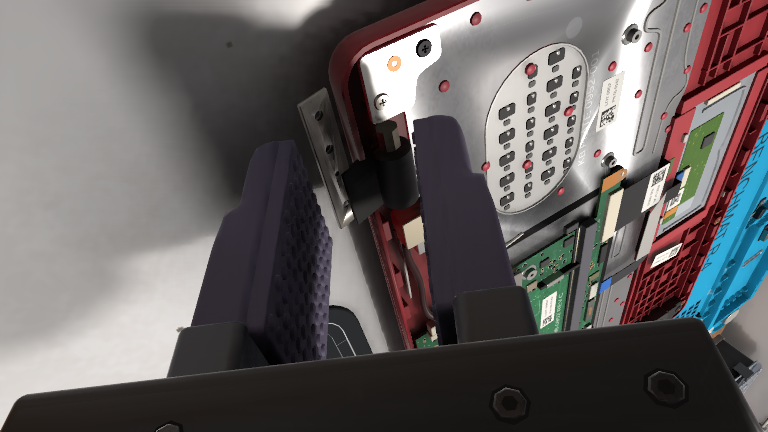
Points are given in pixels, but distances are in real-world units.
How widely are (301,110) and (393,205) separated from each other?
43 millimetres

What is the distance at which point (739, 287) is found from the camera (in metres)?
0.460

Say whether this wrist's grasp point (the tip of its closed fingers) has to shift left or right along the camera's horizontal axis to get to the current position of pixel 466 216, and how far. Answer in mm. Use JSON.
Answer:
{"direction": "right", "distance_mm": 19}

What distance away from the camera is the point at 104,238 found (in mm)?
126

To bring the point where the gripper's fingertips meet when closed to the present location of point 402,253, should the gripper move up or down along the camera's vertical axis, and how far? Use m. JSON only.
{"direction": "down", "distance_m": 0.020}

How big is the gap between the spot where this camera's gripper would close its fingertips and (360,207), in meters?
0.012

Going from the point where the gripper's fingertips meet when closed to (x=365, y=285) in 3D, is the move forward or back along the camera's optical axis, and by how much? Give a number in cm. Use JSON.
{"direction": "forward", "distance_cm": 5.7}

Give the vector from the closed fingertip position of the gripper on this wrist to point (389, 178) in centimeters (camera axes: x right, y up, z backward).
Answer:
(0.6, 0.3, -0.6)

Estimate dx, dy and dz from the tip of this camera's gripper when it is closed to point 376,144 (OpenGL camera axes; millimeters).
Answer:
(2, 12, -7)

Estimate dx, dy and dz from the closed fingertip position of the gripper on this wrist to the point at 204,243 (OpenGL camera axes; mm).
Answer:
(-46, -15, -10)

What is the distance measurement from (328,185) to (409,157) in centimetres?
2.3

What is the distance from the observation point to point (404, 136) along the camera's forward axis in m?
0.147

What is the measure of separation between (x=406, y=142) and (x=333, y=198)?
0.025 metres

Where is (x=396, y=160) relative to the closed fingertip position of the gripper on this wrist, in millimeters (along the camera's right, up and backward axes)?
(7, 7, -2)

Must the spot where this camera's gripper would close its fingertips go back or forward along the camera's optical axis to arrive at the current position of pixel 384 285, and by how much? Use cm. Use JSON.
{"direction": "forward", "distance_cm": 6.3}

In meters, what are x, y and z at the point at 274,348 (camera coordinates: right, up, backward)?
(-0.019, -0.023, -0.087)

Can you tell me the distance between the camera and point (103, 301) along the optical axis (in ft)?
0.446

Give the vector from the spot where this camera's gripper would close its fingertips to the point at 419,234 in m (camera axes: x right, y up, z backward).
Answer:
(0.015, -0.013, -0.032)

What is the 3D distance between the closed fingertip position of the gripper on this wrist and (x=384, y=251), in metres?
0.035

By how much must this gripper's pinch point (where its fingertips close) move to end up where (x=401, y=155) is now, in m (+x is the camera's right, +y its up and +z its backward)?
(0.009, 0.008, -0.002)
